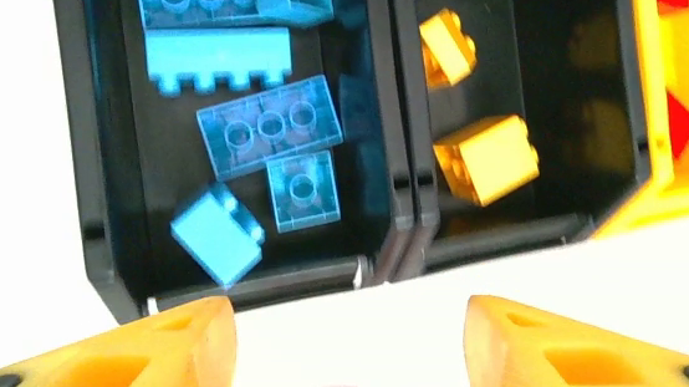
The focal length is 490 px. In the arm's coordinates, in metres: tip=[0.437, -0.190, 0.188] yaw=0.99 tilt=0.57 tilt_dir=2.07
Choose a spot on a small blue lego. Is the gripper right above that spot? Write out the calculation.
Small blue lego: at (304, 191)
Where the gripper would land: (257, 223)
Offset right in the image ≈ 0.021 m
Offset up in the image ≈ 0.017 m
Image right, in the arm's axes = (cos(yaw), sin(yaw)) = (cos(0.99), sin(0.99)) = (0.549, 0.836)
Image up, in the arm's axes = (-sin(yaw), cos(yaw)) = (-0.836, 0.549)
Move = offset right × image right + offset up × image up = 0.021 × (0.549, 0.836) + 0.017 × (-0.836, 0.549) = (-0.003, 0.027) m
Target = tip + move = (0.437, -0.190) + (-0.003, 0.027) = (0.434, -0.163) m
Distance to move = √((-0.003)² + 0.027²) = 0.027 m
Lined up (within 0.02 m)? 0.027 ≥ 0.02, so no
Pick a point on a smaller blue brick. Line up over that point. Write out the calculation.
Smaller blue brick: at (218, 230)
Where the gripper would land: (257, 223)
Offset right in the image ≈ -0.021 m
Offset up in the image ≈ 0.005 m
Image right, in the arm's axes = (cos(yaw), sin(yaw)) = (cos(0.99), sin(0.99)) = (0.549, 0.836)
Image up, in the arm's axes = (-sin(yaw), cos(yaw)) = (-0.836, 0.549)
Move = offset right × image right + offset up × image up = -0.021 × (0.549, 0.836) + 0.005 × (-0.836, 0.549) = (-0.016, -0.015) m
Target = tip + move = (0.437, -0.190) + (-0.016, -0.015) = (0.421, -0.205) m
Distance to move = √((-0.016)² + (-0.015)²) = 0.022 m
Lined up already (within 0.02 m)? 0.022 ≥ 0.02, so no
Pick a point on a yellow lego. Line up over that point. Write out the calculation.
Yellow lego: at (488, 159)
Where the gripper would land: (257, 223)
Offset right in the image ≈ 0.115 m
Offset up in the image ≈ 0.030 m
Image right, in the arm's axes = (cos(yaw), sin(yaw)) = (cos(0.99), sin(0.99)) = (0.549, 0.836)
Image up, in the arm's axes = (-sin(yaw), cos(yaw)) = (-0.836, 0.549)
Move = offset right × image right + offset up × image up = 0.115 × (0.549, 0.836) + 0.030 × (-0.836, 0.549) = (0.038, 0.113) m
Target = tip + move = (0.437, -0.190) + (0.038, 0.113) = (0.475, -0.077) m
Distance to move = √(0.038² + 0.113²) = 0.119 m
Lined up already (within 0.02 m)? 0.119 ≥ 0.02, so no
